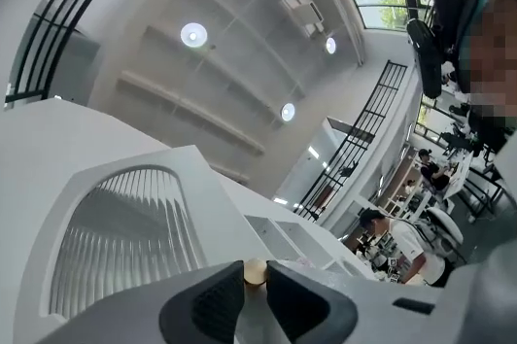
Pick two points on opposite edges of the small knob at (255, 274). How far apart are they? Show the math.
Real size ≈ 1.7 cm
Endpoints: (255, 258), (255, 286)
Size in pixels = 286 − 258 = 28 px
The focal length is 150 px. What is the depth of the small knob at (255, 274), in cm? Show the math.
Distance = focal length × real size / size in pixels = 150 × 1.7 / 28 = 9.1 cm
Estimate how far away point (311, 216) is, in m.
4.90
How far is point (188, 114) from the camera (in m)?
3.82
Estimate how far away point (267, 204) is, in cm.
182.5
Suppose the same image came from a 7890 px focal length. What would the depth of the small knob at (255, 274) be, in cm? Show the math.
Distance = focal length × real size / size in pixels = 7890 × 1.7 / 28 = 479.0 cm
